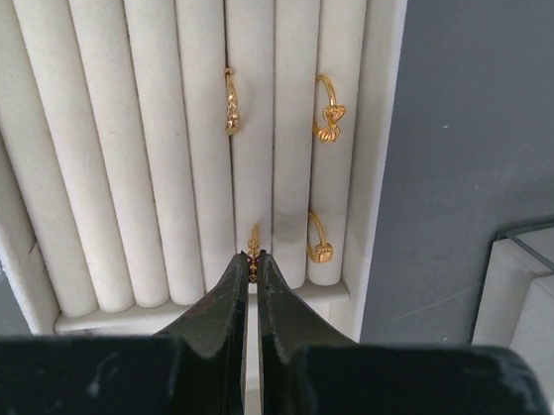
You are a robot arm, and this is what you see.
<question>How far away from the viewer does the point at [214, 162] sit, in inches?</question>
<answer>5.5 inches from the camera.</answer>
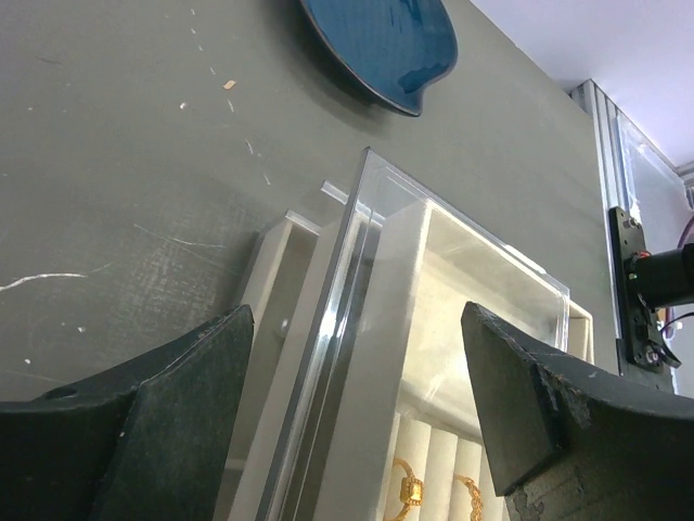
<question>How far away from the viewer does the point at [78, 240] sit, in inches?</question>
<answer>7.4 inches from the camera.</answer>
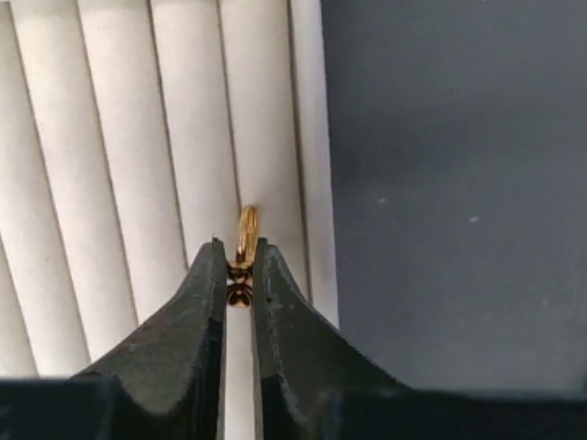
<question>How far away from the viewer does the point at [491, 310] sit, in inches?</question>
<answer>7.9 inches from the camera.</answer>
